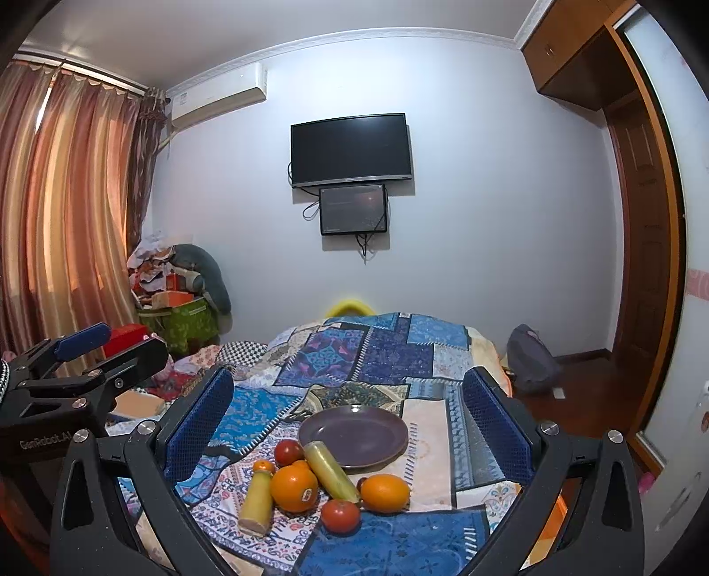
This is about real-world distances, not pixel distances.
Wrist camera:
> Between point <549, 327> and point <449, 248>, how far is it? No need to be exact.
1.0 m
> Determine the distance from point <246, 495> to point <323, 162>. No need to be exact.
1.6 m
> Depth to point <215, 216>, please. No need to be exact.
1.8 m
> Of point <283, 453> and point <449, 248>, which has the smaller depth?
Point <283, 453>
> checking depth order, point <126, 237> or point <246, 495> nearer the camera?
Point <246, 495>
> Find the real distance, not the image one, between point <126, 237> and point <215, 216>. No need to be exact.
0.8 m
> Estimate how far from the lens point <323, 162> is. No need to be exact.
1.5 m
